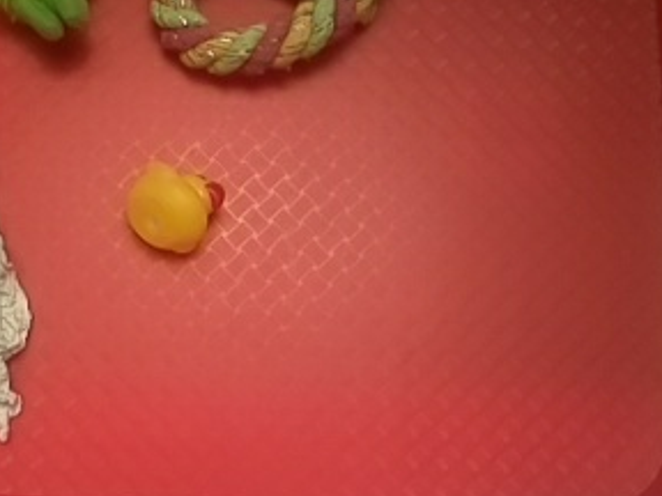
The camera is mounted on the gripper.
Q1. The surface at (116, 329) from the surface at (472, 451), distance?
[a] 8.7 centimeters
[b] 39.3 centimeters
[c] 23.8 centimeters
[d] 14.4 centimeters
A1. [d]

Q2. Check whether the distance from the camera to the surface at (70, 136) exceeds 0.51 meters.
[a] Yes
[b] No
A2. [b]

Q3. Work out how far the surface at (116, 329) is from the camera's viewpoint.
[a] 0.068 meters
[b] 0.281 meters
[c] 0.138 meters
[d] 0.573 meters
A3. [b]

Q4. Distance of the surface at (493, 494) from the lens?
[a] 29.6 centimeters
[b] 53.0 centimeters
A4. [a]

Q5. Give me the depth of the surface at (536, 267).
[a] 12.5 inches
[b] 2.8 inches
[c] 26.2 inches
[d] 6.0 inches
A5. [a]

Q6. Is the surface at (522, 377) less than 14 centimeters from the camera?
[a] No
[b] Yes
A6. [a]

